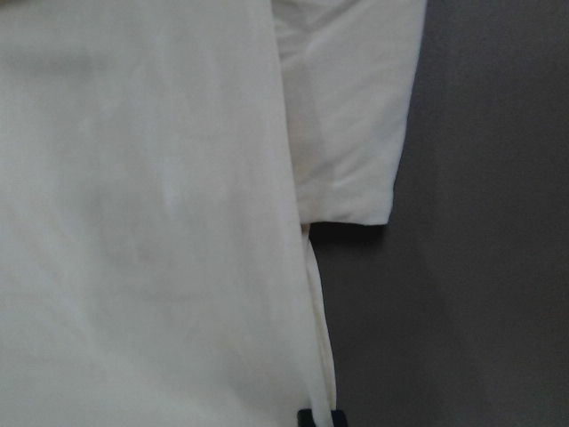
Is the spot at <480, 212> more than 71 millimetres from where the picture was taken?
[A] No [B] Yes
[B] Yes
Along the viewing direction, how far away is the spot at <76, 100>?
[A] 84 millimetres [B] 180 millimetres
[B] 180 millimetres
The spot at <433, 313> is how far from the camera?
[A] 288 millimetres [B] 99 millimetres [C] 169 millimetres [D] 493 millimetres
[C] 169 millimetres
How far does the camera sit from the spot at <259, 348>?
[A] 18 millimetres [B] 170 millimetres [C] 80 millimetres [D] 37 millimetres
[B] 170 millimetres
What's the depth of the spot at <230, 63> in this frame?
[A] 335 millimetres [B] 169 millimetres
[B] 169 millimetres
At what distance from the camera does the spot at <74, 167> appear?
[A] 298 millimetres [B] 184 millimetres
[B] 184 millimetres
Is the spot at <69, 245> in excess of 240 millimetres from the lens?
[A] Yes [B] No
[B] No
